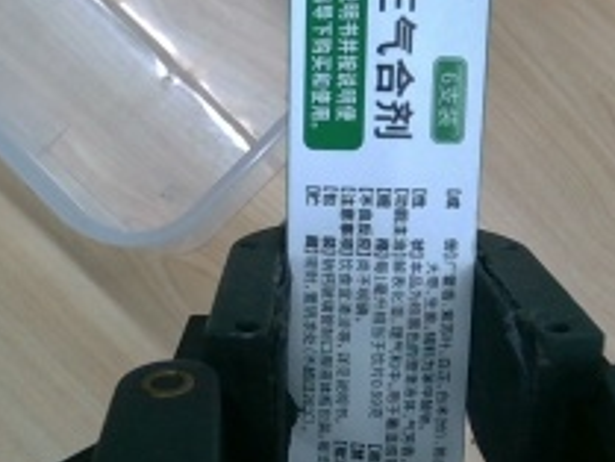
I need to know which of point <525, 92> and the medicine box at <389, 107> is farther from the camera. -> point <525, 92>
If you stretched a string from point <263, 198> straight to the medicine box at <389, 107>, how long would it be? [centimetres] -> about 23.9 centimetres
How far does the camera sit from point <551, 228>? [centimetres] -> about 33.6 centimetres
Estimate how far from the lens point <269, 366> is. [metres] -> about 0.075 metres
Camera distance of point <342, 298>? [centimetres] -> about 9.4 centimetres
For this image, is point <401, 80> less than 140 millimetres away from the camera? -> yes
